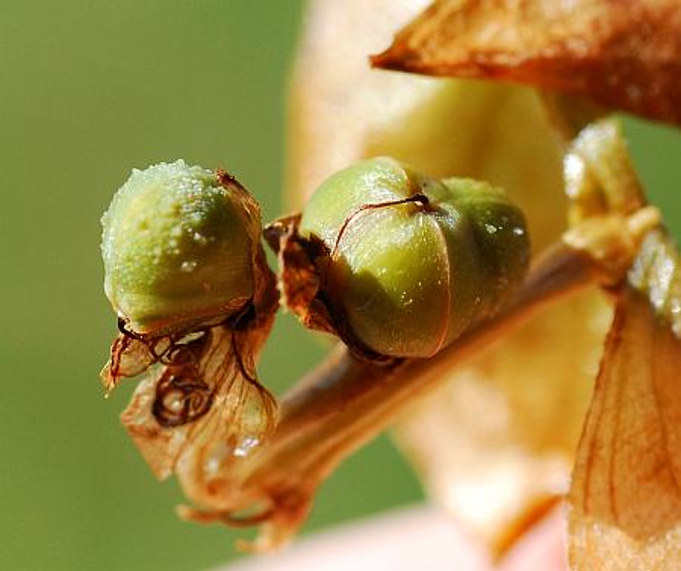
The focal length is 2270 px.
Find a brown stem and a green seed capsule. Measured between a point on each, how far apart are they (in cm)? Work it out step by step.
Brown stem: pixel (386, 388), depth: about 6.2 cm
Green seed capsule: pixel (413, 255), depth: about 5.7 cm
Offset across the image: about 0.4 cm
Depth offset = 6.2 - 5.7 = 0.5 cm
Distance = sqrt(offset across the image^2 + depth offset^2) = sqrt(0.4^2 + 0.5^2) = 0.6 cm
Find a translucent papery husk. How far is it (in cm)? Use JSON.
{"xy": [202, 394], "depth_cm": 5.8}
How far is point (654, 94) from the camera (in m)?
0.068
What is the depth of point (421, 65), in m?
0.064
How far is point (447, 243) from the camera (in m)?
0.057
